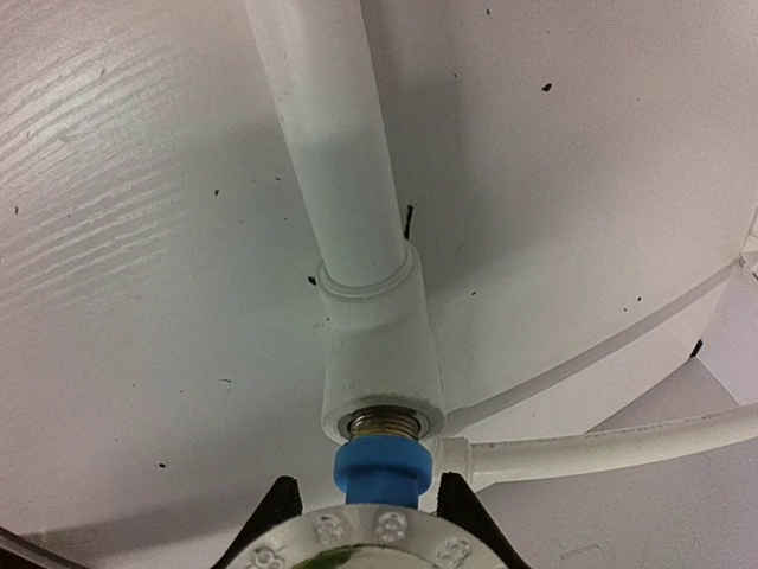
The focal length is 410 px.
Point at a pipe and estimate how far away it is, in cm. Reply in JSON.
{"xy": [312, 42], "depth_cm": 7.7}
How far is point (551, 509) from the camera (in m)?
0.37
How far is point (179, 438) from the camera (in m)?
0.17
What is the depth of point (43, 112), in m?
0.08
